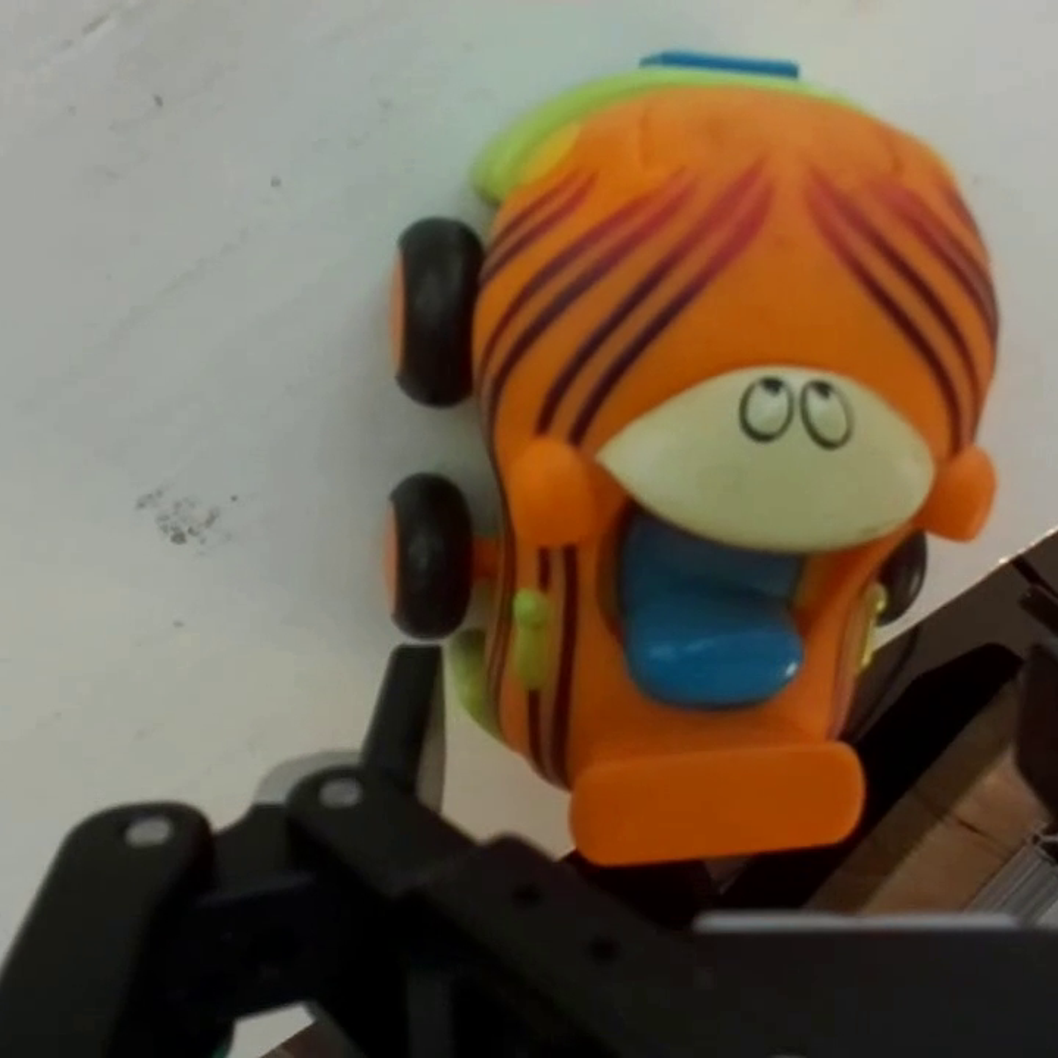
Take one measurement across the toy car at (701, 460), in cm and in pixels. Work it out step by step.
Actual size ≈ 7.4 cm
Edges: (490, 456), (991, 466)
Size in the image = sqrt((991 - 490)^2 + (466 - 456)^2) = 501 px
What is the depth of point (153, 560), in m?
0.195
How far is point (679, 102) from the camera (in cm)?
15.0
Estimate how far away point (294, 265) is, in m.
0.180
